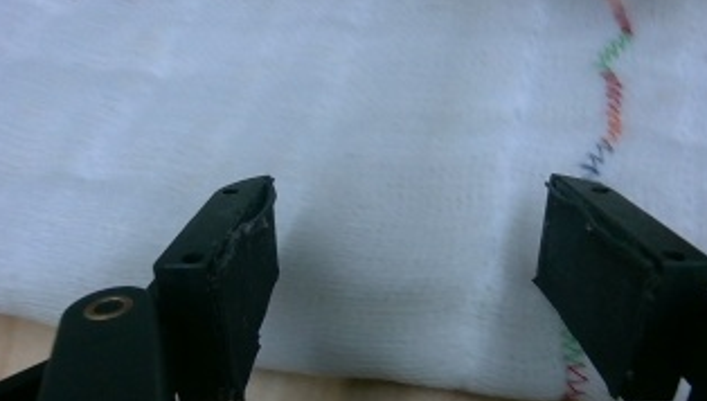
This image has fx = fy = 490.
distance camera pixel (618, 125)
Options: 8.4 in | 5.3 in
5.3 in

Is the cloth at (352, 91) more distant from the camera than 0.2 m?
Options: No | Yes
No

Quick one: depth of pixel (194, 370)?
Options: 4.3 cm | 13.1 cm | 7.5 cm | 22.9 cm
7.5 cm

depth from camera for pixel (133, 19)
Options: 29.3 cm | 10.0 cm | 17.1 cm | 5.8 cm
17.1 cm

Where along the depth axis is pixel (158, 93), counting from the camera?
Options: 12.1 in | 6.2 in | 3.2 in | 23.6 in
6.2 in

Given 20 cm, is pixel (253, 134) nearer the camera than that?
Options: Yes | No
Yes

